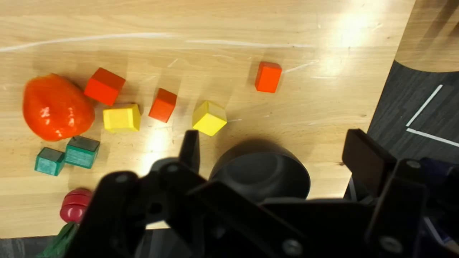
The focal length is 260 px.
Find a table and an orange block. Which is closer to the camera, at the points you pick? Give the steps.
Table: pixel (322, 108), depth ≈ 42.2 cm
Orange block: pixel (268, 77), depth ≈ 36.2 cm
Compare the depths: 36.2 < 42.2
Closer to the camera: orange block
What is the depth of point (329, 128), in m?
0.45
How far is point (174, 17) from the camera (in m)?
0.33
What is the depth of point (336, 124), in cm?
44.2
